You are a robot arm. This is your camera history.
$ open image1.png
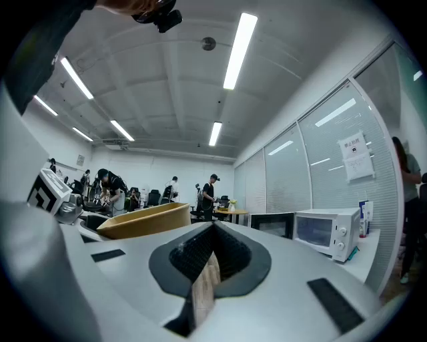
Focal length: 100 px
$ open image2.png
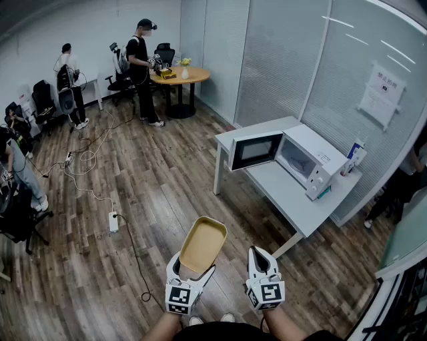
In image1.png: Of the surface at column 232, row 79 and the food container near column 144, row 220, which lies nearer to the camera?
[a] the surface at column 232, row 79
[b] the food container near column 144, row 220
[b]

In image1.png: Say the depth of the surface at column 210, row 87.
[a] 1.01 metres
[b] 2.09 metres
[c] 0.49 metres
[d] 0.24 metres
[b]

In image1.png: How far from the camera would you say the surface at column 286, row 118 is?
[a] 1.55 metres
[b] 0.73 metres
[a]

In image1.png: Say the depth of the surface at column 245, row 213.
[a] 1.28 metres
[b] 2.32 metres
[b]

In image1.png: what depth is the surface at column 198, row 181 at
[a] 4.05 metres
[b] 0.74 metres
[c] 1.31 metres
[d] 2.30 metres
[a]

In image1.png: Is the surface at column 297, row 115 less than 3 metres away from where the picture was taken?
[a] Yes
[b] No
[a]

